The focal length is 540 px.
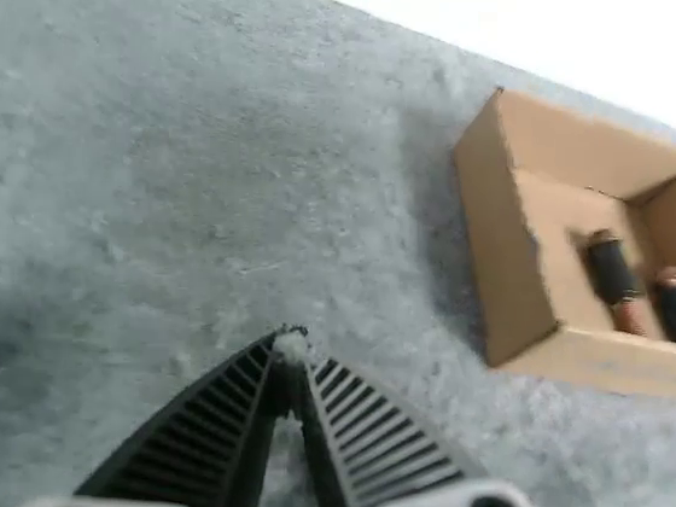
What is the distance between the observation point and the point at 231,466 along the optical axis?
0.09 meters

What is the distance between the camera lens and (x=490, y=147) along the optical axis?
0.976 feet

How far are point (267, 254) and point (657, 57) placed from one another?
35.9 centimetres

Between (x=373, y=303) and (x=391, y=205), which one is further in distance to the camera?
(x=391, y=205)

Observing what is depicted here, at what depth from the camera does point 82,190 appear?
233 millimetres

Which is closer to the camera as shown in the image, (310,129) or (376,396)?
(376,396)

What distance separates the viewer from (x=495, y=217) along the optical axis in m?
0.28

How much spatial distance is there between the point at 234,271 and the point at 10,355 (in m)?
0.09

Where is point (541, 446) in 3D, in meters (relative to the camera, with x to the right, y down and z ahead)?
(0.090, 0.086, 0.244)

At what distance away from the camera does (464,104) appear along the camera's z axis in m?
0.38

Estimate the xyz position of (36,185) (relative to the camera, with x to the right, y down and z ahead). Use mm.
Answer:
(-126, -29, 226)

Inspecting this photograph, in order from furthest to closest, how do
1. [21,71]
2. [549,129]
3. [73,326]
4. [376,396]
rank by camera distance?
[549,129] → [21,71] → [73,326] → [376,396]

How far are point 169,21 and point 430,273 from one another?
208 millimetres

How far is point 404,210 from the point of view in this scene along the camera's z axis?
11.80 inches

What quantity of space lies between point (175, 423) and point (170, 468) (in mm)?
11

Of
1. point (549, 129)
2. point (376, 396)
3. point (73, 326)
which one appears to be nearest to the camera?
point (376, 396)

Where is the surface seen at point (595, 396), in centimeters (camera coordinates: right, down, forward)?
(12.7, 7.1, 27.3)

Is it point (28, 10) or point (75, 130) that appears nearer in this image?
point (75, 130)

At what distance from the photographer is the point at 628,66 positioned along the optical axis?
1.420 feet

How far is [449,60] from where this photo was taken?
0.41 meters

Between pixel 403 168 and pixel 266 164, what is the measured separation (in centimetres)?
8.5

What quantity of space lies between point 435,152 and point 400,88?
5.7 cm

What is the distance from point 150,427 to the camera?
0.09m
